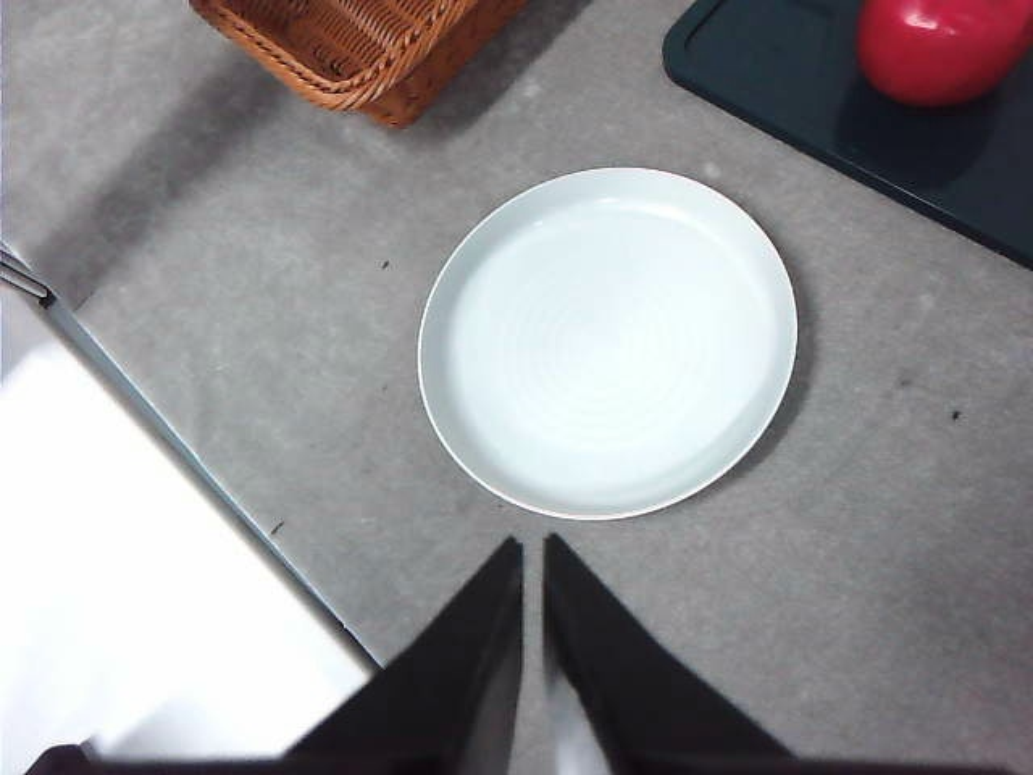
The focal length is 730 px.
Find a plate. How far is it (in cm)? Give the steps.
Position in the image: (610, 338)
Endpoints: (418, 343), (796, 343)
Size in the image = 796 - 418 = 378 px
Real size ~ 18.5 cm
Distance from the camera = focal length * real size / size in the image = 730 * 18.5 / 378 = 35.7 cm
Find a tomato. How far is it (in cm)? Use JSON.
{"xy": [940, 44], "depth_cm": 31.7}
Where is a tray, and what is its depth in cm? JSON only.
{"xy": [807, 83], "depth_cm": 38.6}
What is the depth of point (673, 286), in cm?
36.8
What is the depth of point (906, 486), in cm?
31.3
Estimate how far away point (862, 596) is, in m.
0.303
